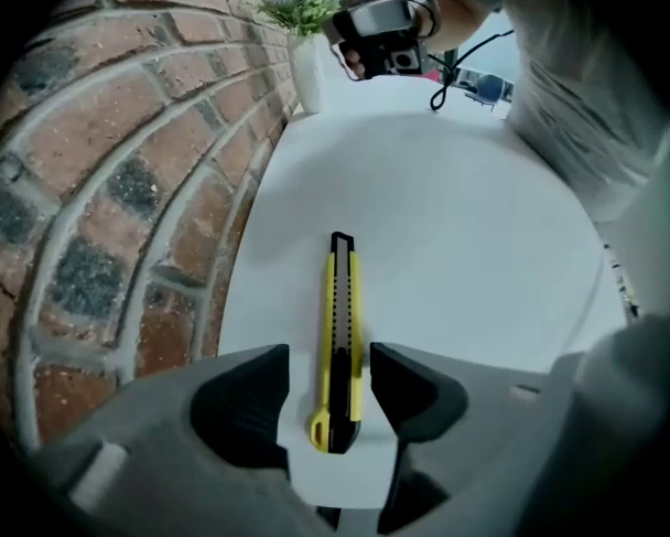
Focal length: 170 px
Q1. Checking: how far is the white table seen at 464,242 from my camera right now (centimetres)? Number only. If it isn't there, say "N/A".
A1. 14.4

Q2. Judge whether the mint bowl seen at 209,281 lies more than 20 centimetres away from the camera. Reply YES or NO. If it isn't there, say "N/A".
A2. N/A

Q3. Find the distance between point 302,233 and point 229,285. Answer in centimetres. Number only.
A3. 9.7

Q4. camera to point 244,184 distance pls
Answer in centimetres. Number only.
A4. 20.3

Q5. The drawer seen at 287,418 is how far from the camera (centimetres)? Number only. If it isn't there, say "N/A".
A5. N/A

